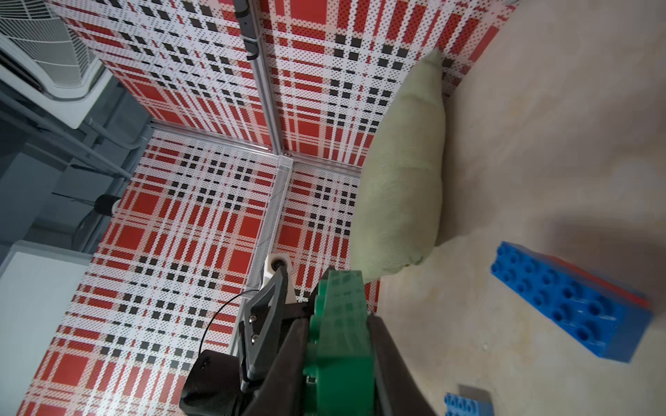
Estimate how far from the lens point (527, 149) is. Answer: 28.8 cm, roughly.
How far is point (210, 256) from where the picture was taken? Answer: Approximately 79.1 cm.
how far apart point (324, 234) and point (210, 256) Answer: About 39.7 cm apart.
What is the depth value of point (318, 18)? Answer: About 46.0 cm.
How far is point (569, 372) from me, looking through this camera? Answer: 19.7 cm or so.
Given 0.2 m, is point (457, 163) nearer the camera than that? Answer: No
